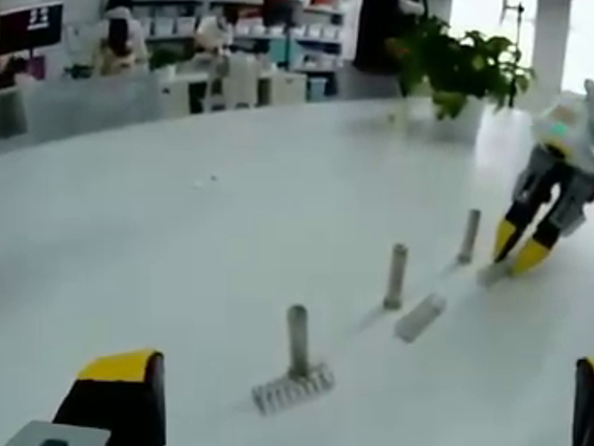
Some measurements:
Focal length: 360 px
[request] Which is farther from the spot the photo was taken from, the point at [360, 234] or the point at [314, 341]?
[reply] The point at [360, 234], by depth.
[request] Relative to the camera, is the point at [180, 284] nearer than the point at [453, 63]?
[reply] Yes.
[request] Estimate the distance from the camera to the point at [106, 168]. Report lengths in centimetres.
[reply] Roughly 63.6 centimetres.
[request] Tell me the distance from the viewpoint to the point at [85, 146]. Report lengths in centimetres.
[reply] About 79.9 centimetres from the camera.
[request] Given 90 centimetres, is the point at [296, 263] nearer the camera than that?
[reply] Yes.
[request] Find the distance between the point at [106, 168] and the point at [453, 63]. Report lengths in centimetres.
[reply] 83.5 centimetres
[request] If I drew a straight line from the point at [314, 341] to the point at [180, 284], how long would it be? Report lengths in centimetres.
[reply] I'd say 14.1 centimetres.
